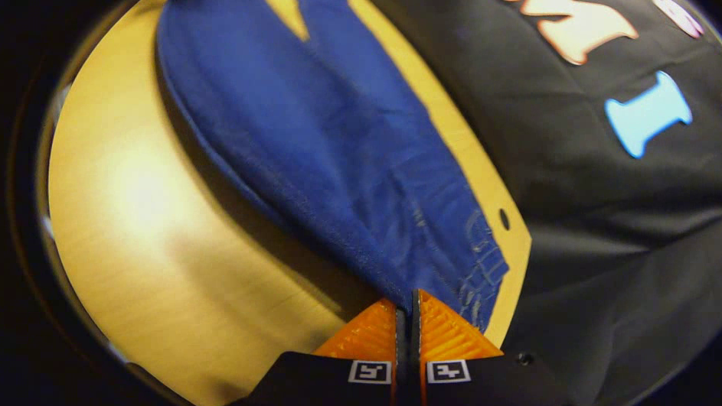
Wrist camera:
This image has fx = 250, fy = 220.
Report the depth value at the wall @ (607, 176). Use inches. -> ~14.3 inches.
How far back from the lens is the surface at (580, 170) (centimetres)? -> ~41.0 centimetres.
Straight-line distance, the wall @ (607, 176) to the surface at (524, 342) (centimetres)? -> ~61.5 centimetres.
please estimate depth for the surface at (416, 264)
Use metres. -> ~0.242 metres.
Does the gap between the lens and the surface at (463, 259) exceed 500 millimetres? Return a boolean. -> False
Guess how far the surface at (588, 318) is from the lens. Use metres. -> ~0.392 metres.
